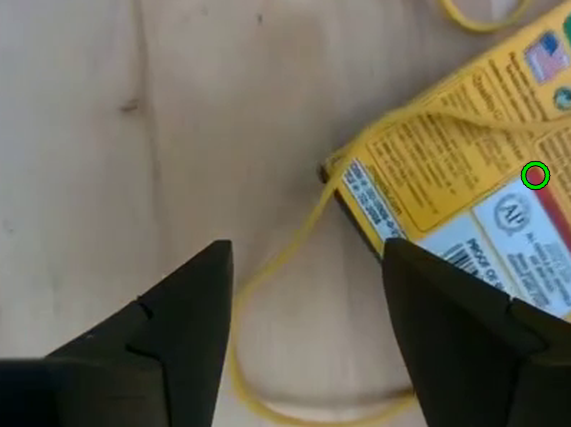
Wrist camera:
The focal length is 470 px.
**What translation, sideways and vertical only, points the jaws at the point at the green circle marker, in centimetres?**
right: 5.3 / up: 1.9

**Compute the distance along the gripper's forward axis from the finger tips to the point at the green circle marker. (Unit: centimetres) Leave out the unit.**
1.0

